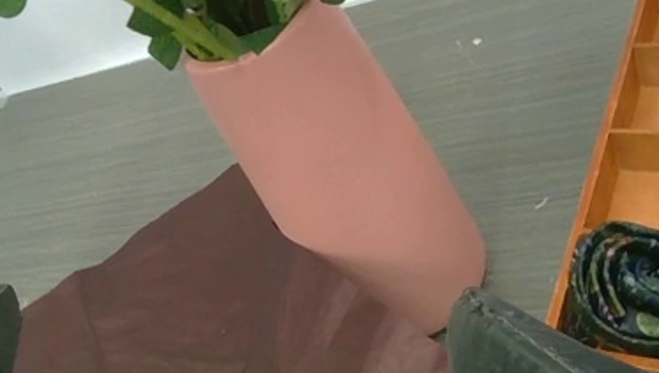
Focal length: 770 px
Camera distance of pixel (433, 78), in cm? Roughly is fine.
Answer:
74 cm
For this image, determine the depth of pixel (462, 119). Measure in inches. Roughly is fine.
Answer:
27 in
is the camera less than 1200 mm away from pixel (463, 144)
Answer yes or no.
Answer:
Yes
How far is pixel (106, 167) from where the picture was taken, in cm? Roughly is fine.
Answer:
88 cm
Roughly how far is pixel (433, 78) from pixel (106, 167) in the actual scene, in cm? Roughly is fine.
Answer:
39 cm
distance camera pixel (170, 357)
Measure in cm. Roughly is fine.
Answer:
65 cm
